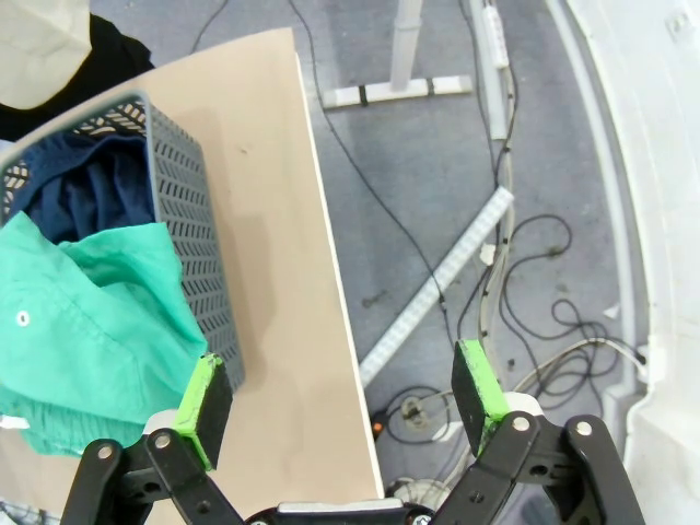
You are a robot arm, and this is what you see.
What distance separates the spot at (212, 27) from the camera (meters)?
1.28 meters
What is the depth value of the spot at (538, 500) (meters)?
1.21 meters
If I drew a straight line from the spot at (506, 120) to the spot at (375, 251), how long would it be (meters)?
0.64 meters
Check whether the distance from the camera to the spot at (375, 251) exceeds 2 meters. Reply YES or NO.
NO
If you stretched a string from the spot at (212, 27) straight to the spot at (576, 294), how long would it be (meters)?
1.68 meters
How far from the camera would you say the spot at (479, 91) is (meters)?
1.23 meters
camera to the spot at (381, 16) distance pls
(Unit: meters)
1.25 meters
